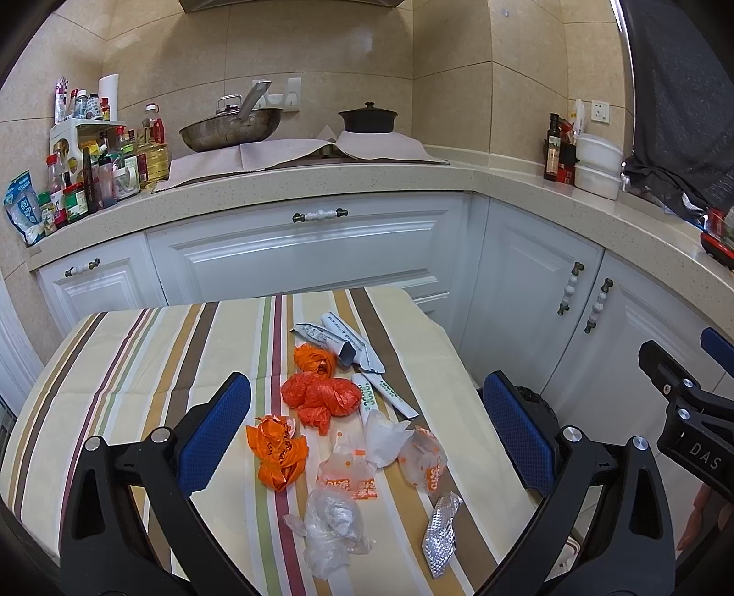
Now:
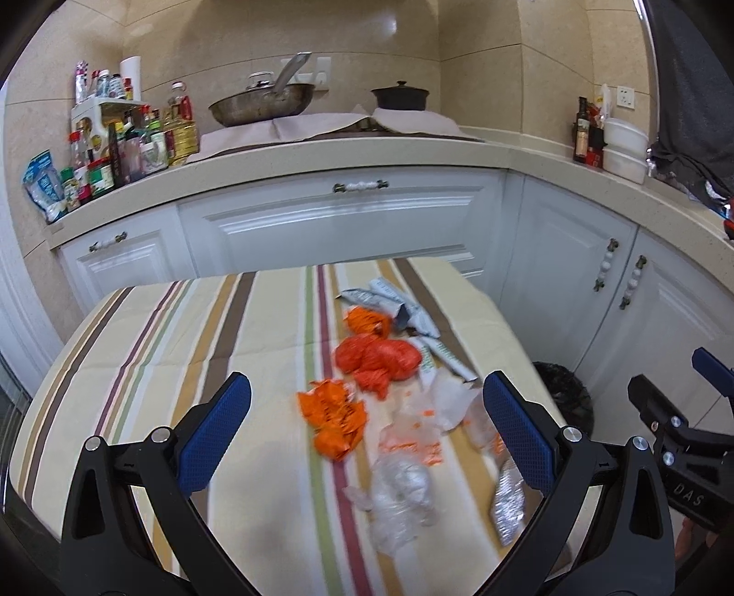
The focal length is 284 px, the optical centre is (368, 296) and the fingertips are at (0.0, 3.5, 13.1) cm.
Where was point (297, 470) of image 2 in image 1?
[244, 497]
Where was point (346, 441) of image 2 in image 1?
[284, 475]
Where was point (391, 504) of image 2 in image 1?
[322, 533]
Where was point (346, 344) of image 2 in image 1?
[291, 381]
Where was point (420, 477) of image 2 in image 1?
[345, 513]
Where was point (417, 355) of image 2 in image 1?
[355, 394]
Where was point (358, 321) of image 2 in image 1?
[304, 358]
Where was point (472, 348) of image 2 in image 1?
[417, 384]
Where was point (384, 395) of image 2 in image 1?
[325, 431]
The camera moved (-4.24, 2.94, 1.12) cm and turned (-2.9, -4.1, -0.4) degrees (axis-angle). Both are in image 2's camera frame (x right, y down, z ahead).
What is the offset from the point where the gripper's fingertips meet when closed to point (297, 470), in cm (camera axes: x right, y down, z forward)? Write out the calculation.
In image 1: (244, 497)
Lens distortion: too large to triangulate
Depth ≈ 20.7 cm
Right of the camera ≈ -6.2 cm
Down from the camera ≈ 15.0 cm
Offset = (right, down, depth) - fingertips = (-6.2, 15.0, 20.7) - (0.0, 3.5, 13.1) = (-6.2, 11.5, 7.6) cm
Between the fingers? no
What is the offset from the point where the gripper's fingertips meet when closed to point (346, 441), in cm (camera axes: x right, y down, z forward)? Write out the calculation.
In image 1: (284, 475)
Lens distortion: too large to triangulate
Depth ≈ 21.1 cm
Right of the camera ≈ -1.8 cm
Down from the camera ≈ 11.9 cm
Offset = (right, down, depth) - fingertips = (-1.8, 11.9, 21.1) - (0.0, 3.5, 13.1) = (-1.8, 8.4, 8.0) cm
Between the fingers? no
